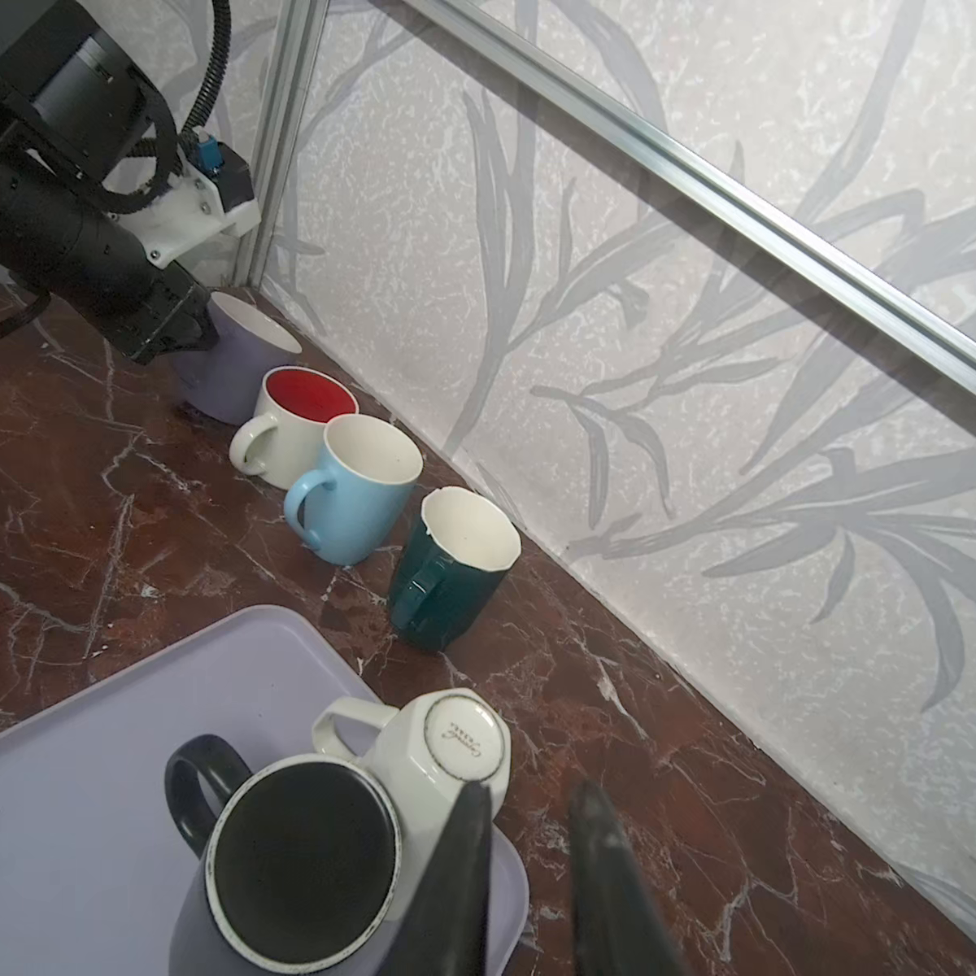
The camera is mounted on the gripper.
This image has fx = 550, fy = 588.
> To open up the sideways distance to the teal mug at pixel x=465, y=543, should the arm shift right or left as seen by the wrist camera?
Right.
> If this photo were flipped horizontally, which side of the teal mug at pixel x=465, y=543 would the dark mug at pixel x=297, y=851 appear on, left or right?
Right.
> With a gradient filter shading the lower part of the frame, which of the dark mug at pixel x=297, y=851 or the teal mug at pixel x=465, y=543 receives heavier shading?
The dark mug.
